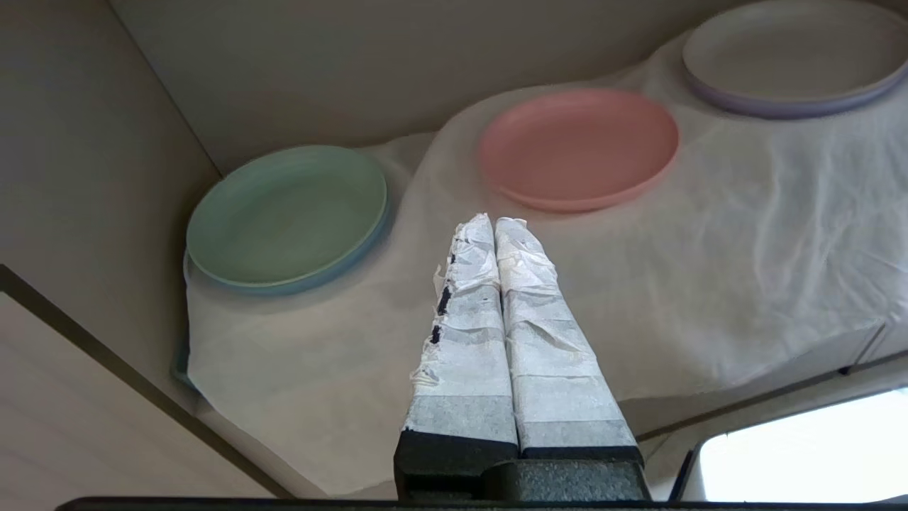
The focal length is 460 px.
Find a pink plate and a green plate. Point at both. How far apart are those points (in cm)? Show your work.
Pink plate: pixel (578, 150), depth ~ 49.1 cm
Green plate: pixel (291, 213), depth ~ 48.8 cm
Offset across the image ~ 31.2 cm
Depth offset = 49.1 - 48.8 = 0.3 cm
Straight-line distance = sqrt(offset across the image**2 + depth offset**2) = sqrt(31.2**2 + 0.3**2) = 31.2 cm
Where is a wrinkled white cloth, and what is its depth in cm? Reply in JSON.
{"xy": [745, 265], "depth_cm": 44.2}
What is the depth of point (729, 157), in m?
0.442
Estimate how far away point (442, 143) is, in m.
0.541
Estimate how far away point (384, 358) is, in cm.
41.7
